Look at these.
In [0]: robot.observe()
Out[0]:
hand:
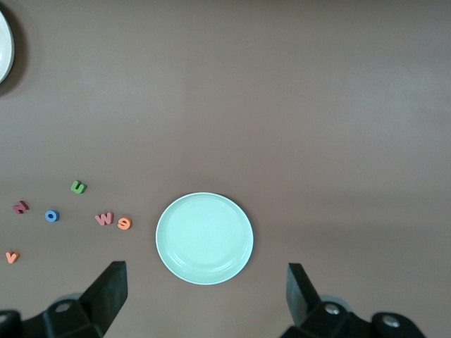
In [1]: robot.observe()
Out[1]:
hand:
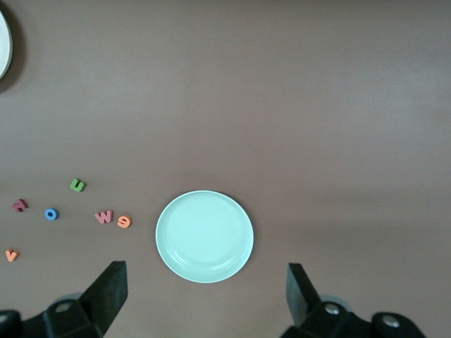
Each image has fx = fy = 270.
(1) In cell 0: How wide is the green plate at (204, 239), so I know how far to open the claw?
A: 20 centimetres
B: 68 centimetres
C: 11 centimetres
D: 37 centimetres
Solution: A
